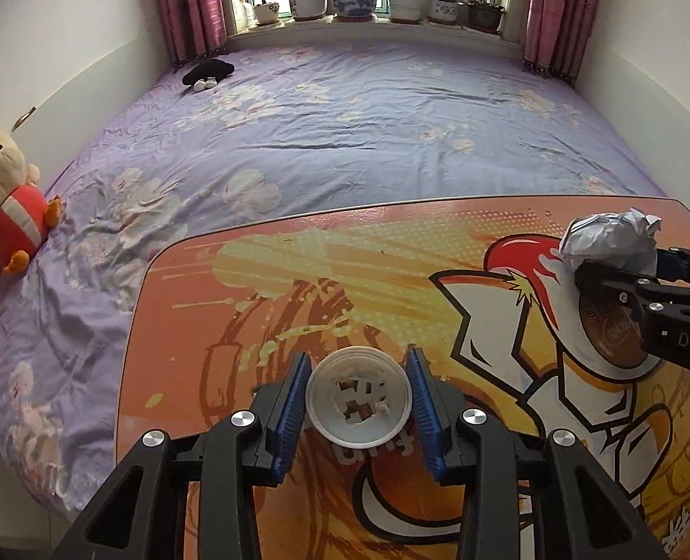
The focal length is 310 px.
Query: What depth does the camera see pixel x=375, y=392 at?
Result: 11.6 cm
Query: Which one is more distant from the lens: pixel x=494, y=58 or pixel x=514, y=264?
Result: Pixel x=494, y=58
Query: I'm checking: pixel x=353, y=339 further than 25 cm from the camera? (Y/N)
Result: N
